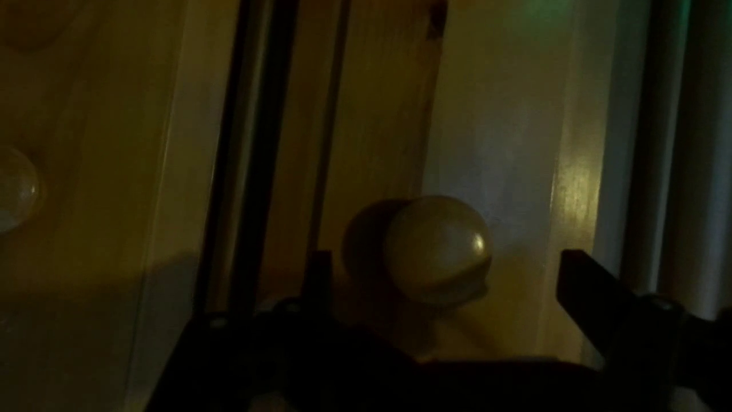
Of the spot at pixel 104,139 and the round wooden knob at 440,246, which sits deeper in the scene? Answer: The spot at pixel 104,139
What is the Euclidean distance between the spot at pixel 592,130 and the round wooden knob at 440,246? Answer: 9.7 centimetres
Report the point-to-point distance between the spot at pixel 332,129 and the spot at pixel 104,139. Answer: 12.0 centimetres
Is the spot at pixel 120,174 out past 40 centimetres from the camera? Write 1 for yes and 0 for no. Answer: 0
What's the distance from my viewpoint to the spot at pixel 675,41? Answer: 21.8 centimetres
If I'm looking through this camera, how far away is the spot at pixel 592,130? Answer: 19.8 centimetres
